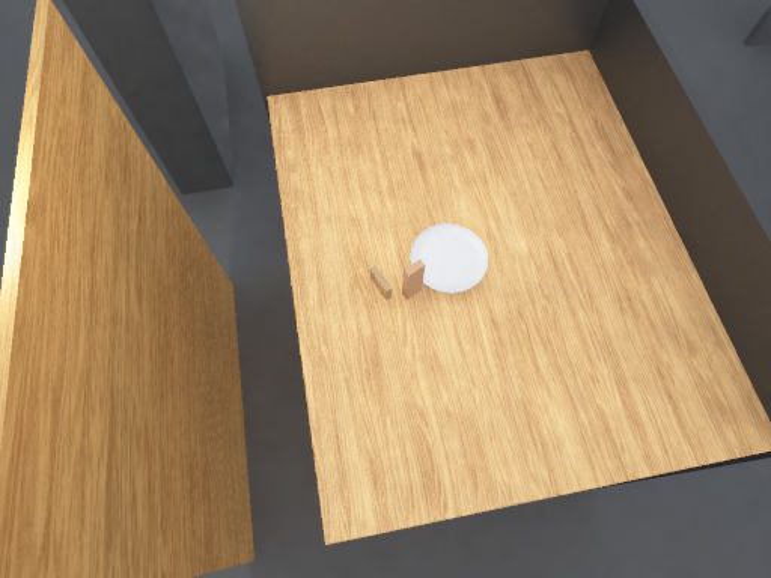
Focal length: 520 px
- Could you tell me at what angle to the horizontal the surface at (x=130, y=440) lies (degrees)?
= 90
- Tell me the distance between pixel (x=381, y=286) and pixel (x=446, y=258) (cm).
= 14.1
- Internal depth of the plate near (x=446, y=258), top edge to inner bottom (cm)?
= 1.0
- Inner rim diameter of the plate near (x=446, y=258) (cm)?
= 13.8
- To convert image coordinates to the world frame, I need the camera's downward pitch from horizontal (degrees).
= 66
